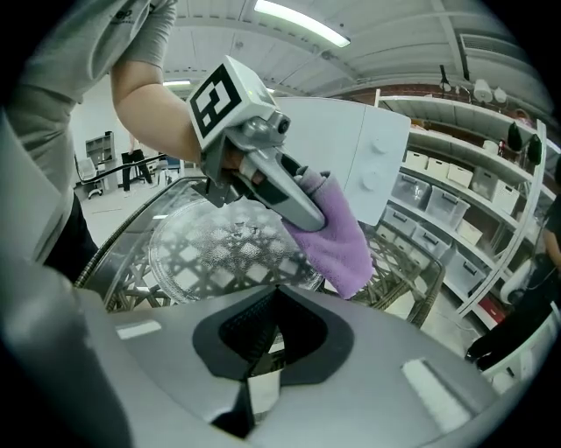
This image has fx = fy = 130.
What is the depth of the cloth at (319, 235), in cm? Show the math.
Physical span ≈ 6.5 cm
Endpoints: (299, 246), (354, 218)
Span in pixels = √((354 - 299)² + (246 - 218)²) = 62 px
Depth = focal length × physical span / span in pixels = 130 × 6.5 / 62 = 13.6 cm
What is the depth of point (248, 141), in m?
0.105
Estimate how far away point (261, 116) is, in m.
0.115
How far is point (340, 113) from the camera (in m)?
0.210
